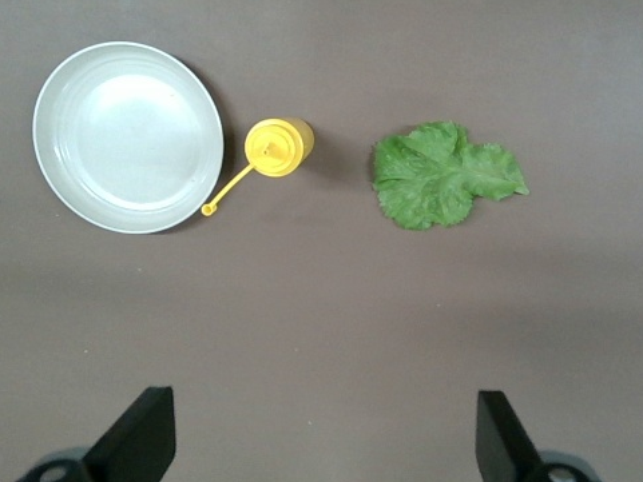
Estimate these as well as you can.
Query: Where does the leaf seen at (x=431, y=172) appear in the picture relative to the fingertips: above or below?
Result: above
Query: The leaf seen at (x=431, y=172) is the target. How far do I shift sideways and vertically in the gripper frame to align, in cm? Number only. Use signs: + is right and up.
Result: (8.6, 5.9)
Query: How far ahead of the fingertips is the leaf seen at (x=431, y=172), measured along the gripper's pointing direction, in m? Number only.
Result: 0.401
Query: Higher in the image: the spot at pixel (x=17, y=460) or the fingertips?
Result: the fingertips
